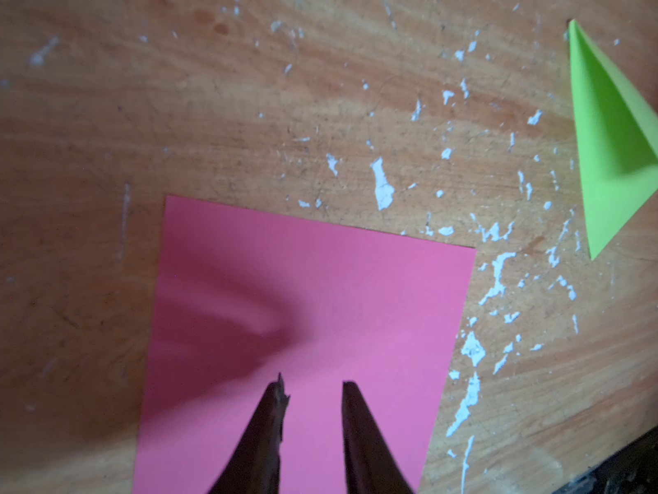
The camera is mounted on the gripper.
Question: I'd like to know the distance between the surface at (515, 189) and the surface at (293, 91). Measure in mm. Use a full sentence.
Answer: A straight line from the surface at (515, 189) to the surface at (293, 91) would be 132 mm long.

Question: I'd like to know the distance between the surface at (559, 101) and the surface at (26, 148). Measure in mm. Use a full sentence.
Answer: A straight line from the surface at (559, 101) to the surface at (26, 148) would be 231 mm long.

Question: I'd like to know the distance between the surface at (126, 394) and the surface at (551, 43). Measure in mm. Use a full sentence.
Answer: A straight line from the surface at (126, 394) to the surface at (551, 43) would be 238 mm long.

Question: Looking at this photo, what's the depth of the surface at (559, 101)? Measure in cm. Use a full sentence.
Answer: The surface at (559, 101) sits 16.0 cm from the camera.

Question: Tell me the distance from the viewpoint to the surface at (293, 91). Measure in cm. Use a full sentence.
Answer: The estimated depth of the surface at (293, 91) from the camera is 9.2 cm.

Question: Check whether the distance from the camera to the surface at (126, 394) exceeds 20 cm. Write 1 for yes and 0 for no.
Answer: 0

